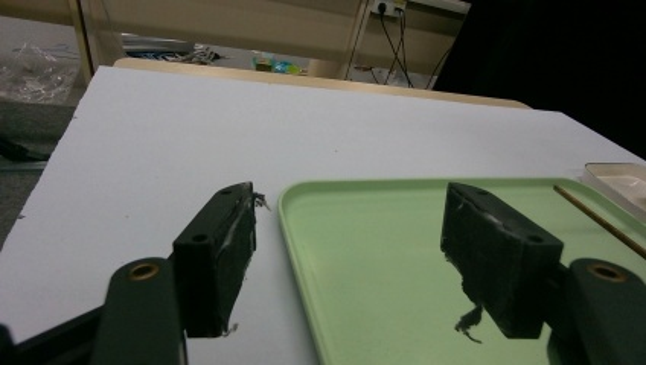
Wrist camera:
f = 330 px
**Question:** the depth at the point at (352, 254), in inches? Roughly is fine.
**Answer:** About 9in.

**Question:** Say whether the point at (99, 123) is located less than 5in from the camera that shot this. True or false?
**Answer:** False.

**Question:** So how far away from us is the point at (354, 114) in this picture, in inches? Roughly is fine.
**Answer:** About 17in.

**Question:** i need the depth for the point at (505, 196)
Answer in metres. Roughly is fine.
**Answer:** About 0.34m.

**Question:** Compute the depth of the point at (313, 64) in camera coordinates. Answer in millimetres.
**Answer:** About 2003mm.

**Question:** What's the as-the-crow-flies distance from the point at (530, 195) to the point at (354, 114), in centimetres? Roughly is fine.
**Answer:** About 22cm.

